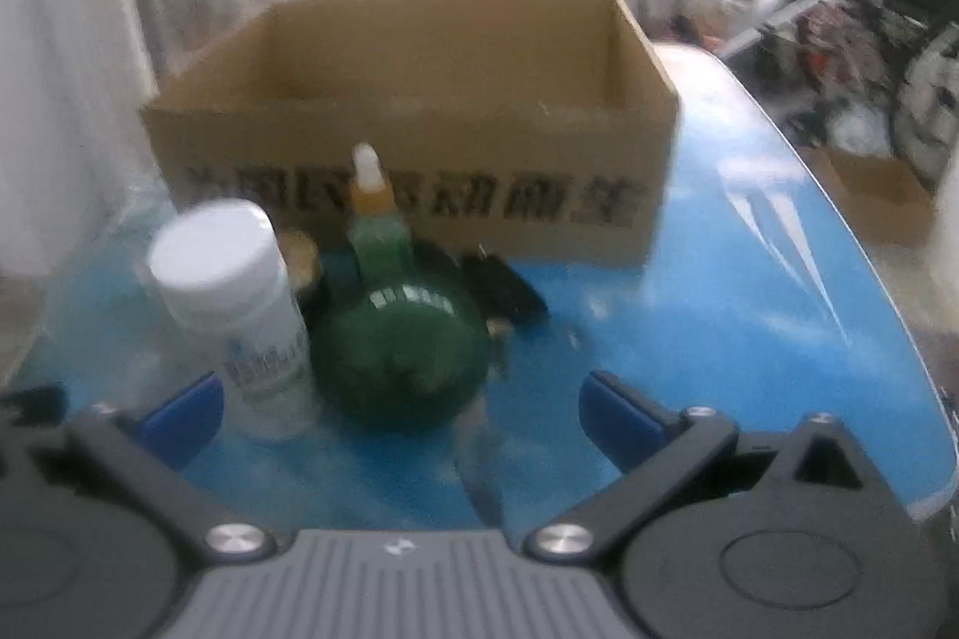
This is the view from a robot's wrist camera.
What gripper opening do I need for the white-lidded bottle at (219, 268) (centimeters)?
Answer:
4.9 cm or so.
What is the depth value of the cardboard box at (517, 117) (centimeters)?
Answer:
Estimated at 28.8 cm.
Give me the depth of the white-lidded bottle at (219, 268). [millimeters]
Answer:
Estimated at 207 mm.
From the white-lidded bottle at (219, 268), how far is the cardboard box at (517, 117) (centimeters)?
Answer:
Around 17.5 cm, point to point.
